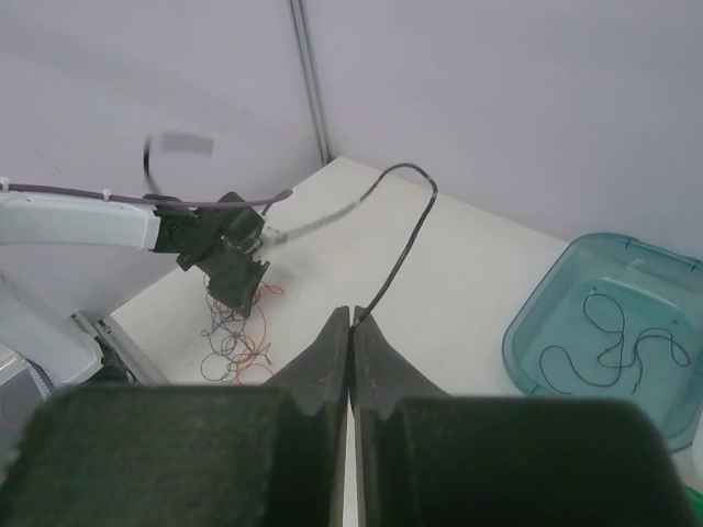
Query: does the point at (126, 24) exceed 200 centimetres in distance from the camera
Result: no
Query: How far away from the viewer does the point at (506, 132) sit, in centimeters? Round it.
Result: 82 centimetres
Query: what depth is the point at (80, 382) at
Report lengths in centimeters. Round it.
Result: 57 centimetres
